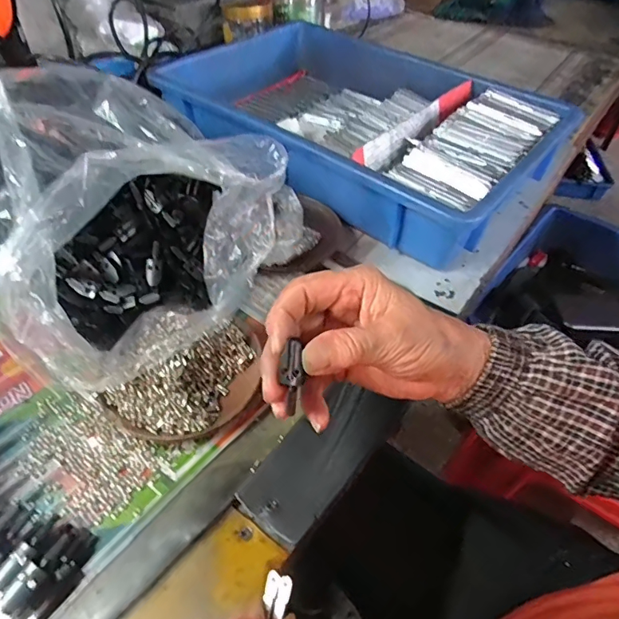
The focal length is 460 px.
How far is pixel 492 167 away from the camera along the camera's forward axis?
460mm

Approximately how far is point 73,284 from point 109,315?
0.036 meters

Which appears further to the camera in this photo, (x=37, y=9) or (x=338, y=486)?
(x=37, y=9)

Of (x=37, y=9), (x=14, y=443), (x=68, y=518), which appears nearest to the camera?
(x=68, y=518)

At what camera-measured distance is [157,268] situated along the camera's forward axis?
0.391m

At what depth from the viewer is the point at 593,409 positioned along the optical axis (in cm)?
27.5

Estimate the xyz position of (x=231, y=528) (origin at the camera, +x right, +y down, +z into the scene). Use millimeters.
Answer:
(-47, 132, 279)

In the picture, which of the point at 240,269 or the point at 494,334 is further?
the point at 240,269

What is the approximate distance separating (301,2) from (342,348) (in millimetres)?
684

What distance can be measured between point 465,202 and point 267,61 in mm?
433

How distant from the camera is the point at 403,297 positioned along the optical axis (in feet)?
0.861

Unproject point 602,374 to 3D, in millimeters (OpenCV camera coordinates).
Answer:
(171, 38, 270)

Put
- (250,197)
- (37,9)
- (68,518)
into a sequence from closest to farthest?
(68,518) < (250,197) < (37,9)

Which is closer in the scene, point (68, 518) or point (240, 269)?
point (68, 518)

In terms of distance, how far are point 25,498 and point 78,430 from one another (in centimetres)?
5.0

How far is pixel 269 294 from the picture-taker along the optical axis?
0.416 meters

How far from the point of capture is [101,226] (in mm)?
385

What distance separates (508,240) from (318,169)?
0.216m

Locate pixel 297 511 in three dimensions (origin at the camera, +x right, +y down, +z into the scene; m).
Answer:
(-0.008, 0.123, 0.281)

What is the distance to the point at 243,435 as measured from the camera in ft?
1.039

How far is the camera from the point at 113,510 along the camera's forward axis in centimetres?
28.3

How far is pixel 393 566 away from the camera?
41.2 cm

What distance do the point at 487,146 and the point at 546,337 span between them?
0.270m
